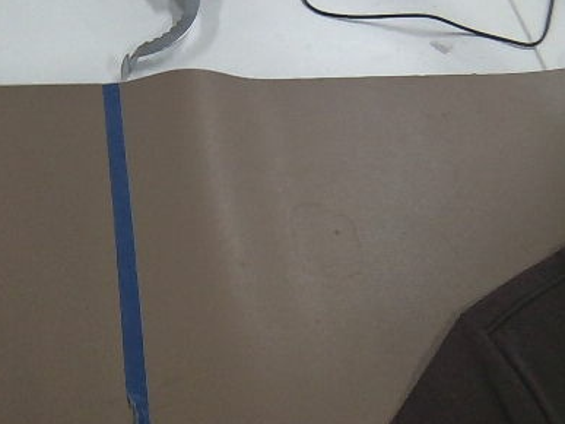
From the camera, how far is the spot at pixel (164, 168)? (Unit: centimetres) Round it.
~39 cm.
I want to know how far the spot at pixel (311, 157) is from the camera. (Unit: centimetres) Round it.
~42 cm.
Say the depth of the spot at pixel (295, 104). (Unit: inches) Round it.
~17 in.
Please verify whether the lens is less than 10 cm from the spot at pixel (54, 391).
No.
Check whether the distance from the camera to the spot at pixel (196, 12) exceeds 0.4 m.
Yes.
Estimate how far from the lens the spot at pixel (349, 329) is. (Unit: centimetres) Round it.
~36 cm.
